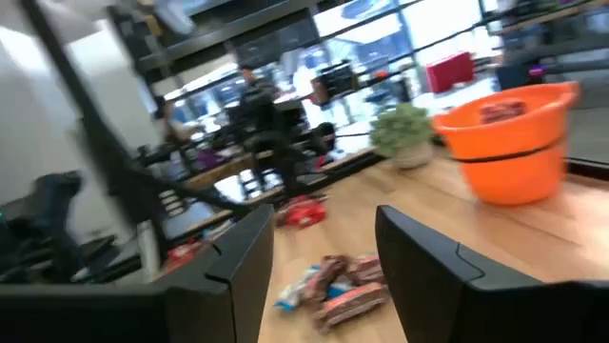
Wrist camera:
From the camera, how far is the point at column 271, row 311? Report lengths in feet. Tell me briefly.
Maybe 1.4 ft.
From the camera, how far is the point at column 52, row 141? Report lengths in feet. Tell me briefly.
Maybe 11.2 ft.
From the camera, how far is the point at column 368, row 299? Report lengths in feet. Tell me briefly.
Maybe 1.1 ft.
